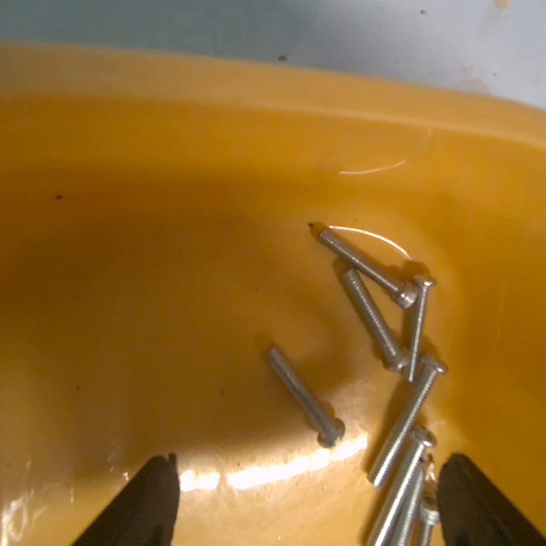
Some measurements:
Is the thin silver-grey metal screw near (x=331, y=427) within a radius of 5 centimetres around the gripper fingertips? Yes
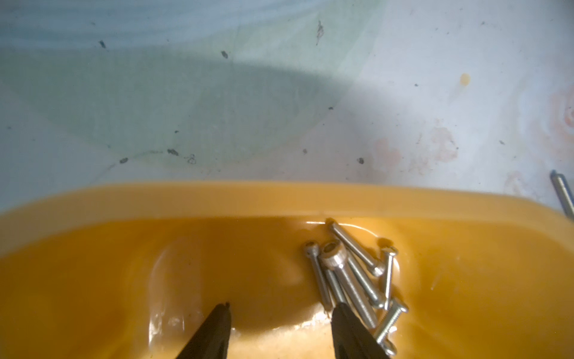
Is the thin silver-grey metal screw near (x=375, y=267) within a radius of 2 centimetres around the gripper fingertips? No
